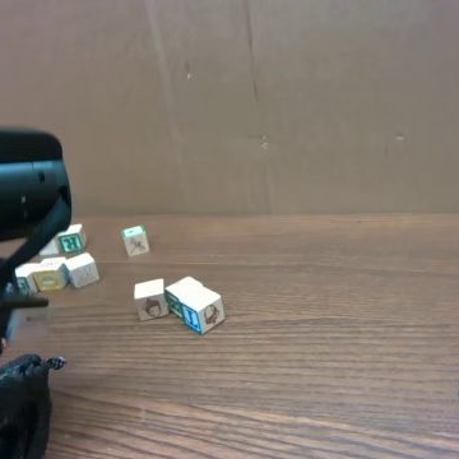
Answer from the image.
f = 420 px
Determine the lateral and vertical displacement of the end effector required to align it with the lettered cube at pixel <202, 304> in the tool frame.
Left 6.3 centimeters, then down 16.2 centimeters.

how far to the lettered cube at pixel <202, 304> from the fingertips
Approximately 31.4 centimeters.

